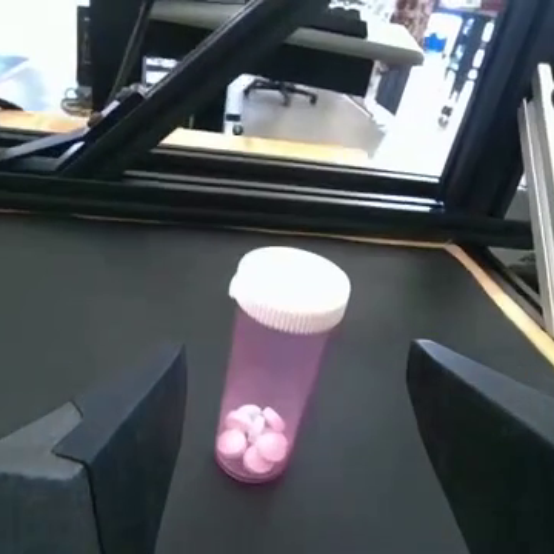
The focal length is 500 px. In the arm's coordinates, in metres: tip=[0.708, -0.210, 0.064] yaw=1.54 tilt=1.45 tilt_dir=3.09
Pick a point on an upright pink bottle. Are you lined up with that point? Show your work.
Upright pink bottle: at (274, 370)
Going straight down, the gripper lands at: (294, 368)
Offset right in the picture ~ -0.003 m
Offset up in the picture ~ 0.007 m
Picture right, in the arm's axes = (cos(yaw), sin(yaw)) = (cos(1.54), sin(1.54)) = (0.031, 1.000)
Picture up, in the arm's axes = (-sin(yaw), cos(yaw)) = (-1.000, 0.031)
Move = offset right * picture right + offset up * picture up = -0.003 * (0.031, 1.000) + 0.007 * (-1.000, 0.031) = (-0.007, -0.003) m
Goal = tip + move = (0.708, -0.210) + (-0.007, -0.003) = (0.701, -0.213) m
Distance to move = sqrt((-0.007)**2 + (-0.003)**2) = 0.008 m
Lined up (within 0.02 m)? 0.008 < 0.02, so yes
